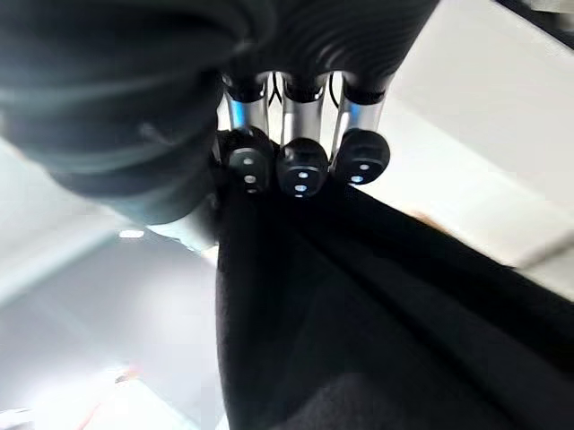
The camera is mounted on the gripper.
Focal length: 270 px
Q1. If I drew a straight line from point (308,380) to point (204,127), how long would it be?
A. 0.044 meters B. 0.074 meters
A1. B.

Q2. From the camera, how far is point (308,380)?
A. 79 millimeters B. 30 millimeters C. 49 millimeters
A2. A.

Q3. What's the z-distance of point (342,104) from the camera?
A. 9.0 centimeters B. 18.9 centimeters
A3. A.

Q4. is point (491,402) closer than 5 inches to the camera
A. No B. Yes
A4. B.

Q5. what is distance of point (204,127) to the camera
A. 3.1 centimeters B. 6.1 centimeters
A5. B.

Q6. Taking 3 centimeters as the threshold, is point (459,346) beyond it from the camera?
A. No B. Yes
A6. B.

